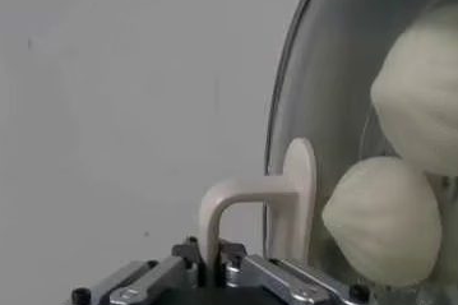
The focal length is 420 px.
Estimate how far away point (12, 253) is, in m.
0.507
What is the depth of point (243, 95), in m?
0.499
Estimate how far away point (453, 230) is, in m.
0.221
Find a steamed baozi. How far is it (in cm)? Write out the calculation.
Pixel: (380, 213)
Edge pixels: (352, 166), (424, 278)
Apparent span = sqrt((424 - 352)^2 + (278 - 166)^2) = 133 px
Actual span ≈ 7.3 cm
Depth = focal length * actual span / apparent span = 420 * 7.3 / 133 = 23.1 cm
